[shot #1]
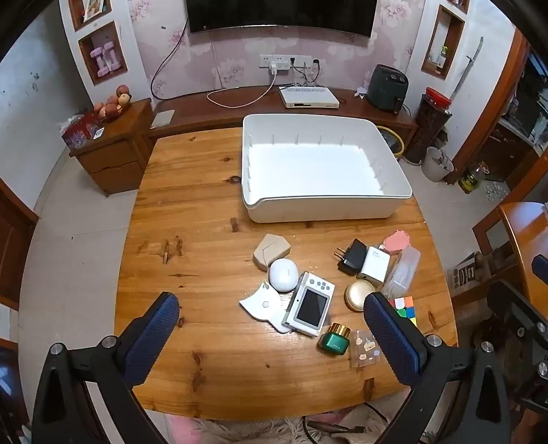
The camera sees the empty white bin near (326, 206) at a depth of 13.9 in.
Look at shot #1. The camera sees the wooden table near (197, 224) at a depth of 15.4 in.
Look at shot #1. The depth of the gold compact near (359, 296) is 12.5 in.
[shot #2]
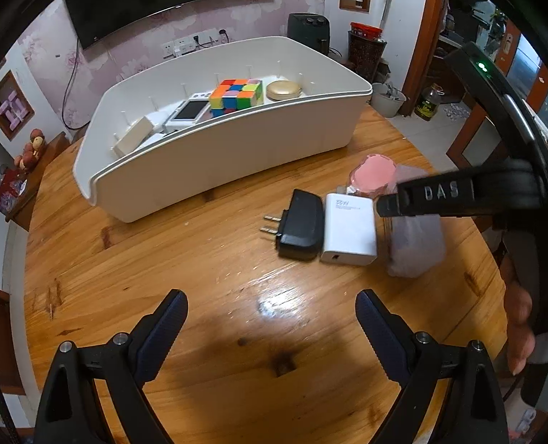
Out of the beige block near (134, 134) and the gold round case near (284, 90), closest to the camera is the beige block.
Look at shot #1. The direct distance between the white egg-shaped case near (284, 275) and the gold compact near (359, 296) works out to 4.9 in.
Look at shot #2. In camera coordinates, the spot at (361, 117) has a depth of 11.3 in.
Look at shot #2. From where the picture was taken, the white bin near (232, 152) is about 7.3 in away.
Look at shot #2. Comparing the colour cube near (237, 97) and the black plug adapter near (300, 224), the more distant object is the colour cube.
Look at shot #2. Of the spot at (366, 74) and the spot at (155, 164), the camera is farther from the spot at (366, 74).
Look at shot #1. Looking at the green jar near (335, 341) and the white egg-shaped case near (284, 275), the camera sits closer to the green jar.
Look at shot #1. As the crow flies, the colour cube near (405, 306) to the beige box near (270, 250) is 9.1 in.
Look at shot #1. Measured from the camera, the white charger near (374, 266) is 13.1 in away.
